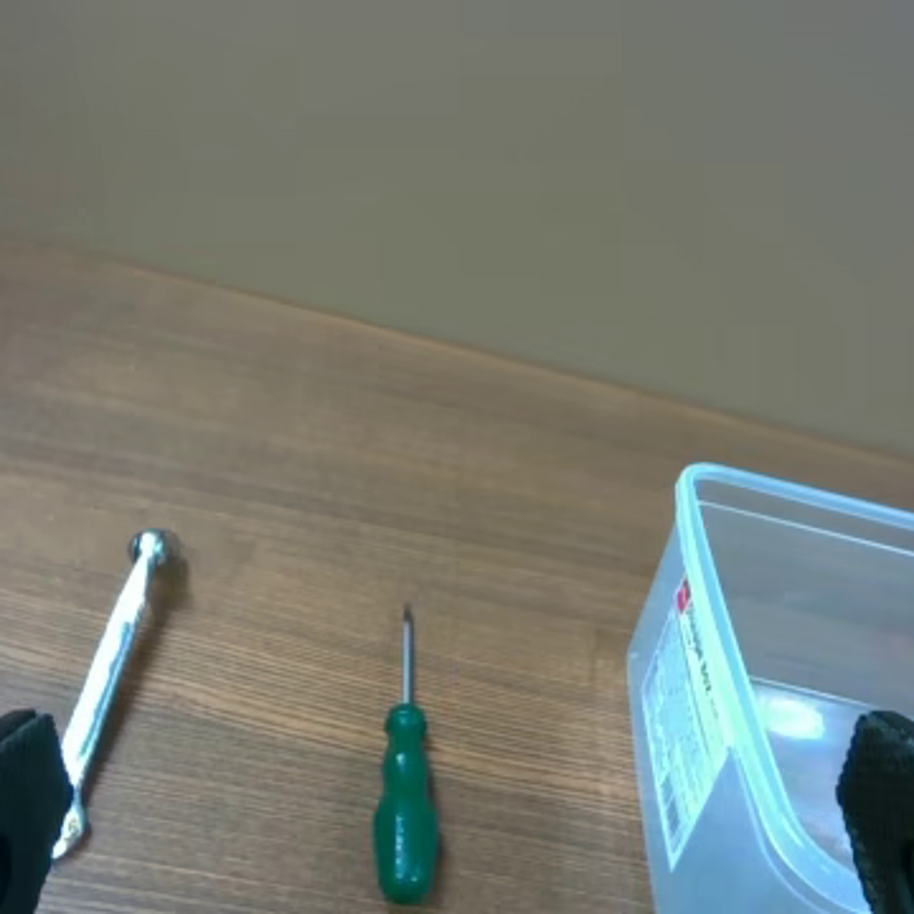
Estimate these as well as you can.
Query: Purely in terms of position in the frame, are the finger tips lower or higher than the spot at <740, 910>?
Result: Higher
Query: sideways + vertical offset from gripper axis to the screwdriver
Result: Left 1 inch; down 6 inches
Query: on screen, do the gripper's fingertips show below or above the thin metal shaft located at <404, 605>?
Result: Below
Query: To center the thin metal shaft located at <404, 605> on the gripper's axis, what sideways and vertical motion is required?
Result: Left 1 inch and down 6 inches
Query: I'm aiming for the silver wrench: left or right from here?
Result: Left
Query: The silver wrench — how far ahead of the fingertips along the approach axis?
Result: 8 inches
